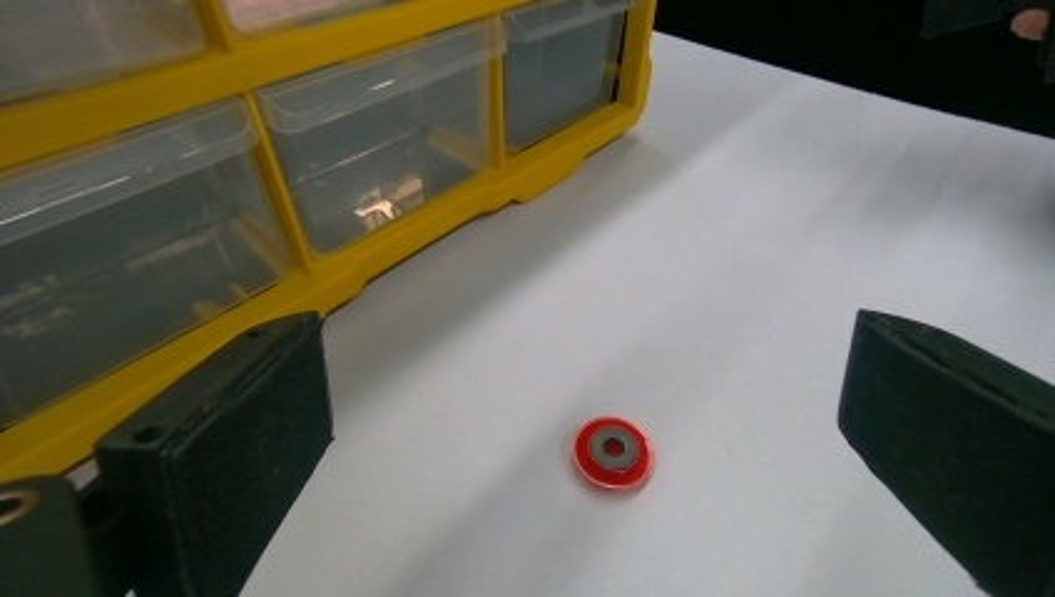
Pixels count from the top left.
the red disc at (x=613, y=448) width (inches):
1.1
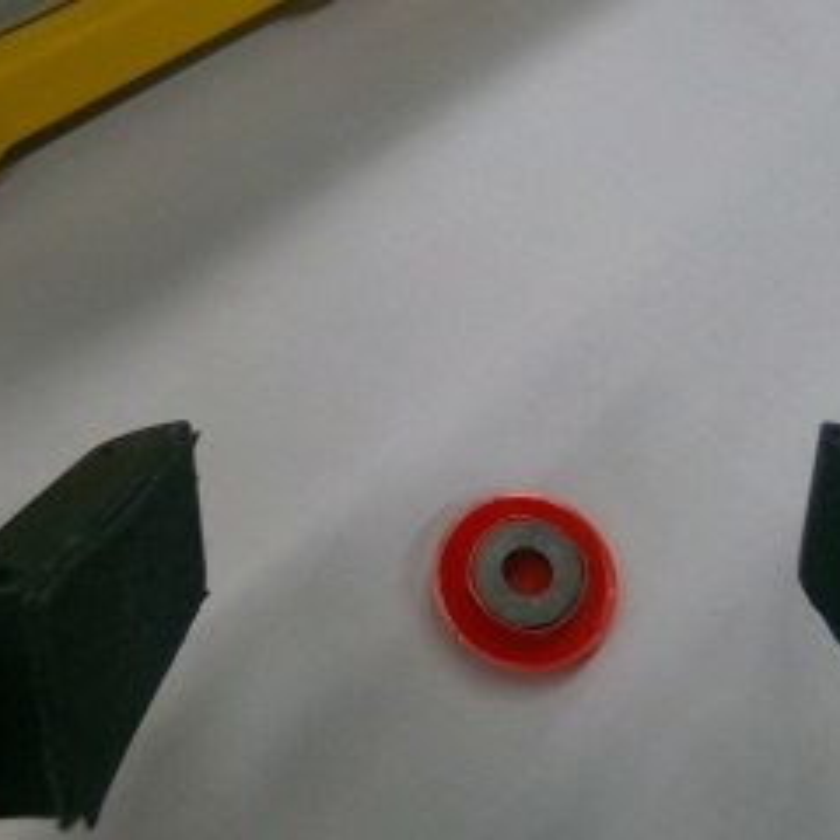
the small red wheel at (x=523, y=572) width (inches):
1.1
